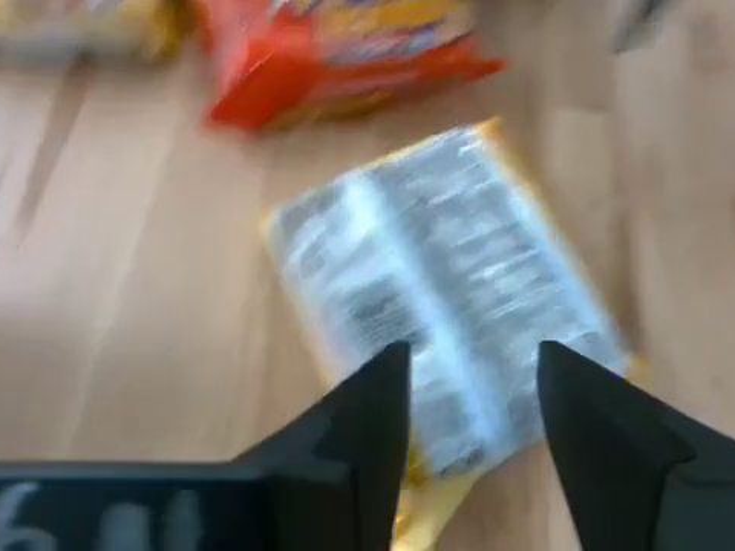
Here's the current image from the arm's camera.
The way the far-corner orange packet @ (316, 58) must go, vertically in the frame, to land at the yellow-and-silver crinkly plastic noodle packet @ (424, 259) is down.
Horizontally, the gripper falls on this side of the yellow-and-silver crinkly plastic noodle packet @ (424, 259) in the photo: right
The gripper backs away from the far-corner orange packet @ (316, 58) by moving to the right.
